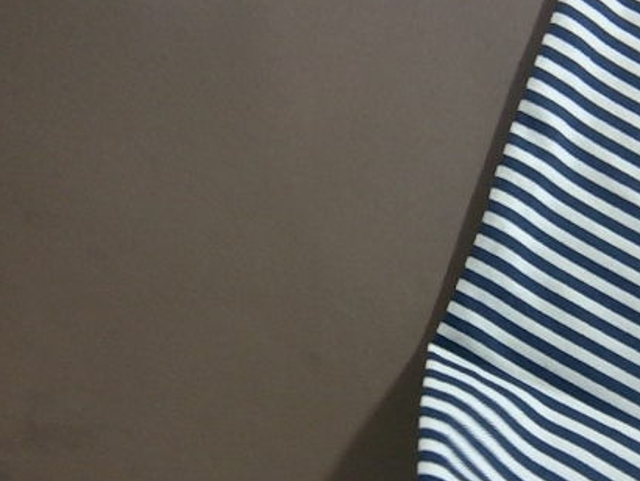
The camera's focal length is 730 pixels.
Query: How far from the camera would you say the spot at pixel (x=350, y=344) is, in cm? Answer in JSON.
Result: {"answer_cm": 19.2}
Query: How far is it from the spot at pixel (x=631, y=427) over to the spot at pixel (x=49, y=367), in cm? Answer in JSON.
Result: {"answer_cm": 15.4}
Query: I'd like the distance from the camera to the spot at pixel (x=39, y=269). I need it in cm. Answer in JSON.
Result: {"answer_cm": 19.9}
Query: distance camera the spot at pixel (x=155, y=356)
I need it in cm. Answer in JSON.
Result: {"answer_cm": 19.5}
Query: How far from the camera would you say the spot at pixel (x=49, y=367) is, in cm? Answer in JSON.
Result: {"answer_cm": 19.7}
